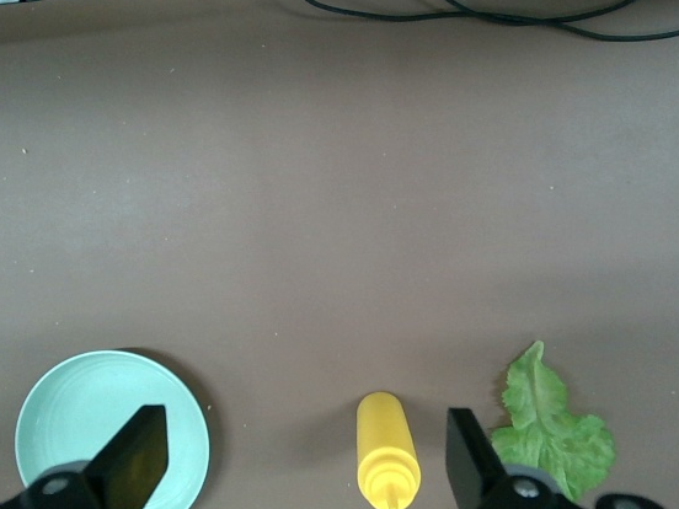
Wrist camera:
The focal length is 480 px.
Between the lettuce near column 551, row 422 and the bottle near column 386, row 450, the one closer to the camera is the bottle.
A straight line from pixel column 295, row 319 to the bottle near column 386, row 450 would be 175 mm long.
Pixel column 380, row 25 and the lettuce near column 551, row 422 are 436 mm apart.
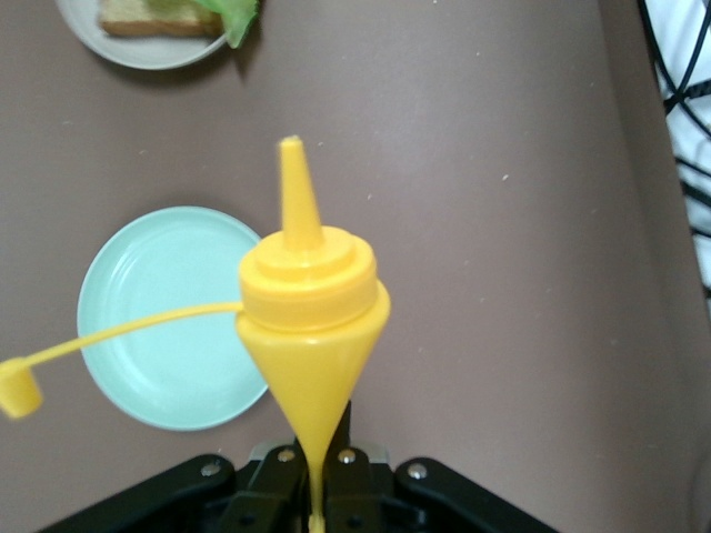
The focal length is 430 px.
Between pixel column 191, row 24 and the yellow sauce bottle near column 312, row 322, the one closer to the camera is the yellow sauce bottle near column 312, row 322.
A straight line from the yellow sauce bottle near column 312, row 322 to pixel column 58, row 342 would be 427 mm long.
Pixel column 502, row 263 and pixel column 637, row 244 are 121 mm apart.
